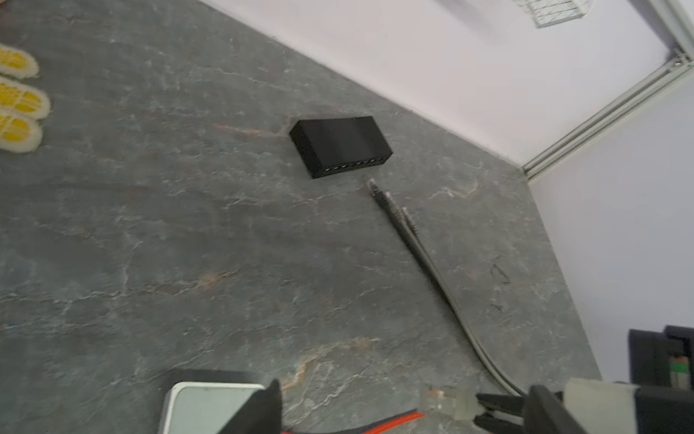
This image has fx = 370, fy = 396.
<question>How far is the surface at (347, 72) from where the picture was taken? Measure in metres. Roughly is fine.</question>
<answer>0.62 metres</answer>
<question>Could you estimate how far the surface at (87, 356) is from the camera? Measure in metres. Roughly is fine.</question>
<answer>0.29 metres</answer>
<question>How far is the surface at (592, 164) from me, looking through this camera? Measure in metres. Roughly is fine.</question>
<answer>0.78 metres</answer>
<question>How distant is the surface at (439, 61) from the surface at (87, 356)? Measure in metres. Roughly is fine.</question>
<answer>0.60 metres</answer>
<question>What is the distance between the camera and the surface at (398, 391)? Measure in metres. Roughly is fine.</question>
<answer>0.40 metres</answer>
<question>the surface at (58, 376) further from lens than the surface at (201, 342)
(yes/no)</question>
<answer>no</answer>
